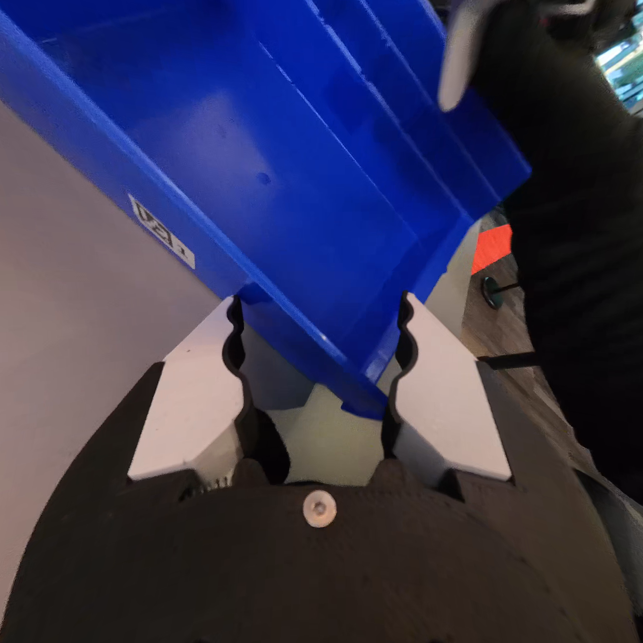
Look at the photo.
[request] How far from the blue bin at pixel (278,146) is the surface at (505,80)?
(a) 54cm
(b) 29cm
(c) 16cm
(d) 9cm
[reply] c
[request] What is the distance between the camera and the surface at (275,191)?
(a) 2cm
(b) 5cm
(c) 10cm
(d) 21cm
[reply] d
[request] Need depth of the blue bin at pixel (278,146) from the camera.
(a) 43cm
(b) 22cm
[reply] b
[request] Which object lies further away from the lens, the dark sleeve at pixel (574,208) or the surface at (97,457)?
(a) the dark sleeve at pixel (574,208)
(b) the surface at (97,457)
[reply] a
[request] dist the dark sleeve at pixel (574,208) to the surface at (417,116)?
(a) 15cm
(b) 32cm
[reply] a
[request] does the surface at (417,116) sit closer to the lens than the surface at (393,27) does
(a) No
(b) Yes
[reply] a
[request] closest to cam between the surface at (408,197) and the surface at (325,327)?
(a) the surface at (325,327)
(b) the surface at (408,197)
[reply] a
